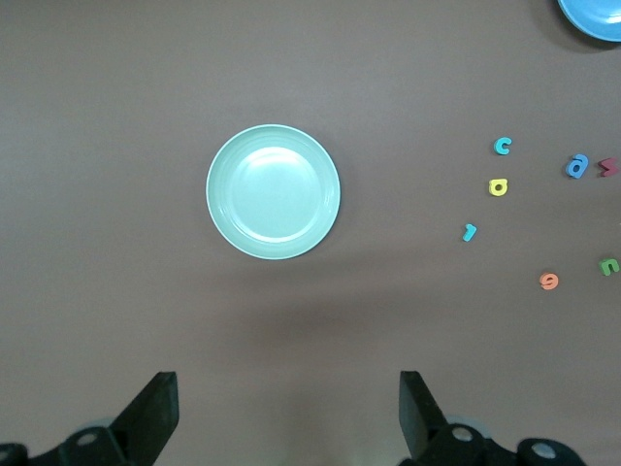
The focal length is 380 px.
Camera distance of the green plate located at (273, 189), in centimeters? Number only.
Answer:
56.8
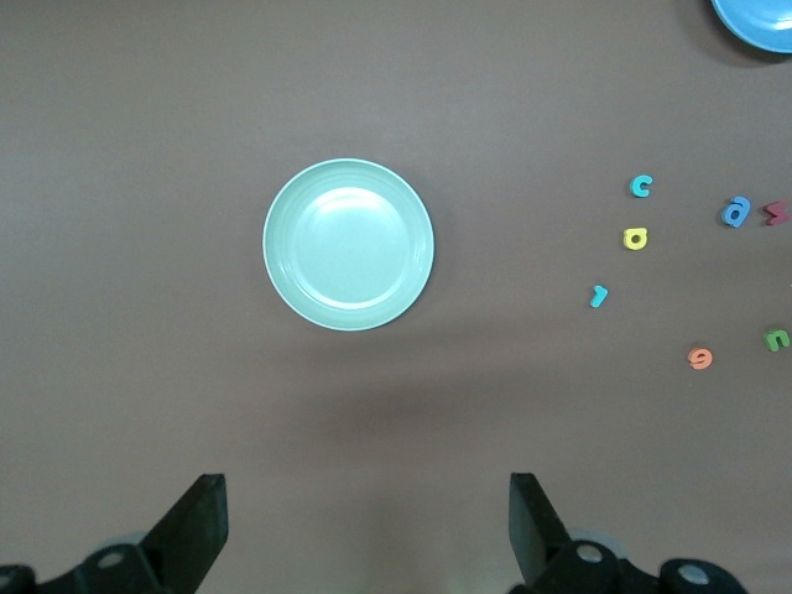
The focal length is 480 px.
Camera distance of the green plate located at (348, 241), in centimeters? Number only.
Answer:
56.8
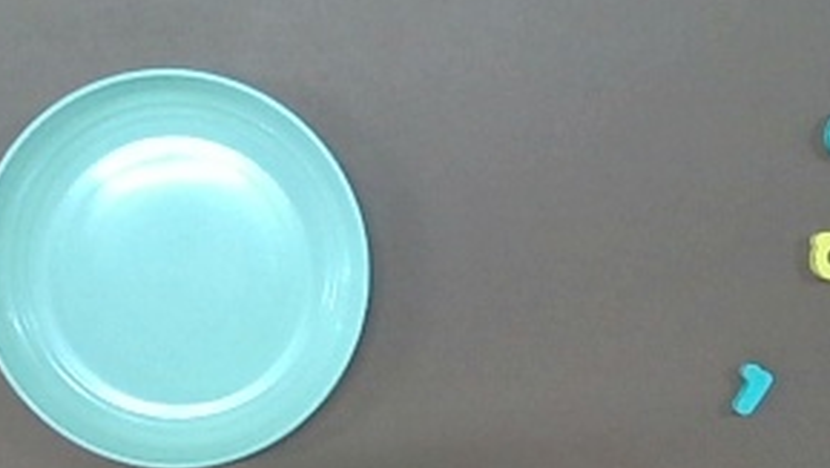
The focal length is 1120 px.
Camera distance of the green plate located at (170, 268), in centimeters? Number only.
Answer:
56.8
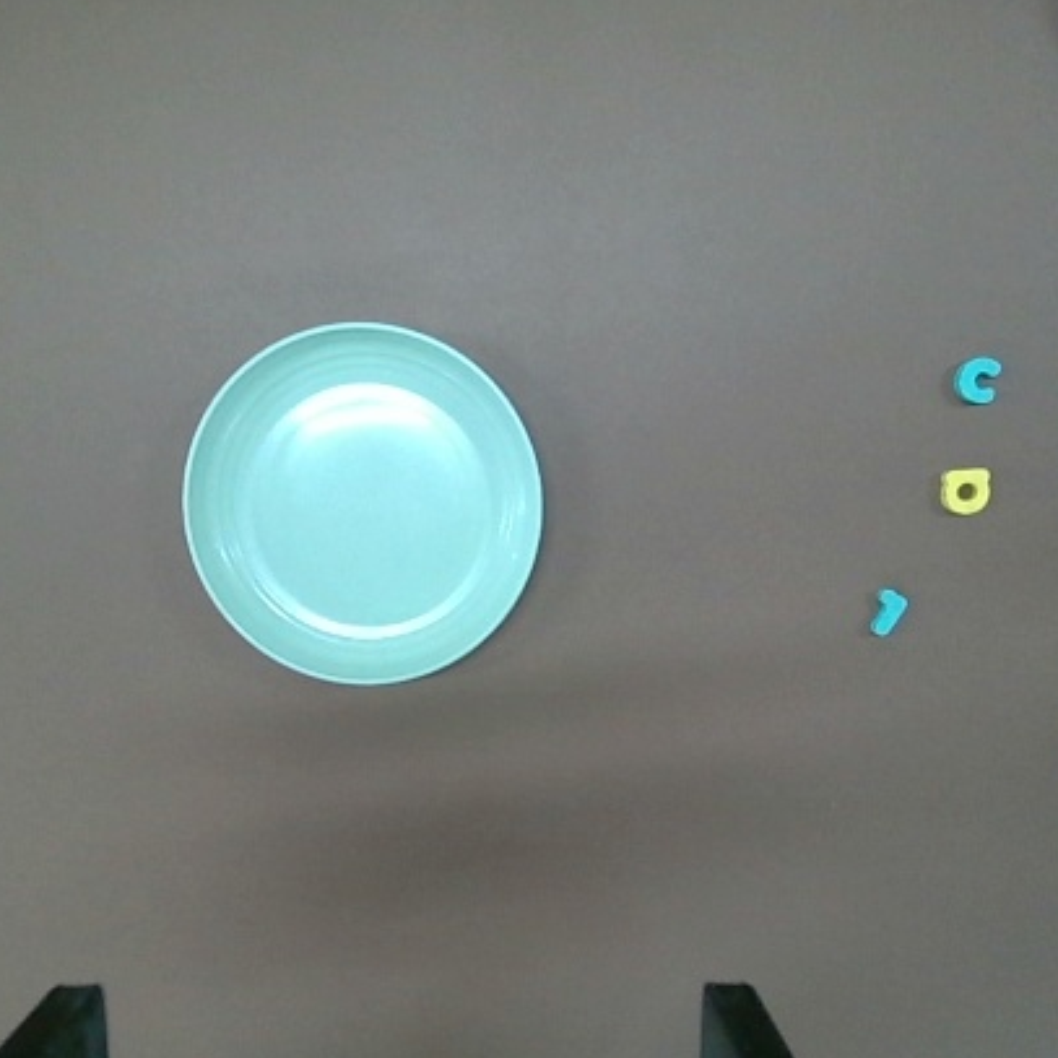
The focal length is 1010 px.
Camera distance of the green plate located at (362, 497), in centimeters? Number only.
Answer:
56.8
